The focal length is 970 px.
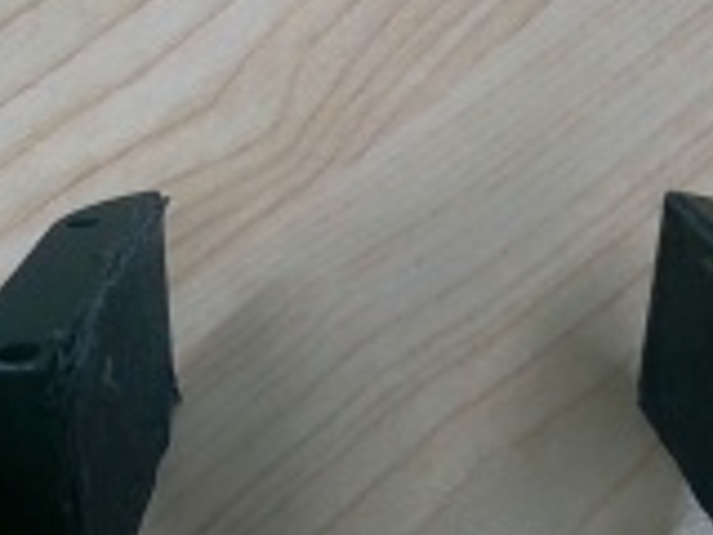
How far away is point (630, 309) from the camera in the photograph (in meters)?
0.113

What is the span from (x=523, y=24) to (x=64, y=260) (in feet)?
0.249

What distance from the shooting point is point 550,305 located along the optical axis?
113 mm

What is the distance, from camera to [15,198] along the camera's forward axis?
0.389 ft

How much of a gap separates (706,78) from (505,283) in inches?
1.66

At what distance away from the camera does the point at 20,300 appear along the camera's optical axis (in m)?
0.077

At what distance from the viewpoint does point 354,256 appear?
0.115 meters

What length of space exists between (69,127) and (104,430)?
0.194ft

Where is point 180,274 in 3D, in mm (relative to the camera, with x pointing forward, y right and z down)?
(114, -21, 1)

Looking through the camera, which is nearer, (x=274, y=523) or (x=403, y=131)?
(x=274, y=523)

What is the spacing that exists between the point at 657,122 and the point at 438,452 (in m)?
0.053

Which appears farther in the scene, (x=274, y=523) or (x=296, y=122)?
(x=296, y=122)

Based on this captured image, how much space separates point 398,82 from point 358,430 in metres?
0.048

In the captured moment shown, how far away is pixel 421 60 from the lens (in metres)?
0.130

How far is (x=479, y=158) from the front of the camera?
12.2cm

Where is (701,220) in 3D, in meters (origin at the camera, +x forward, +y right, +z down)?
(0.090, 0.032, -0.004)

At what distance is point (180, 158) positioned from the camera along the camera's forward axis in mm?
122

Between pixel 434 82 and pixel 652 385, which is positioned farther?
pixel 434 82

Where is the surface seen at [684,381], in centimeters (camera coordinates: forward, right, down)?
(9.1, 3.1, 1.1)

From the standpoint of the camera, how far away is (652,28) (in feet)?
0.435
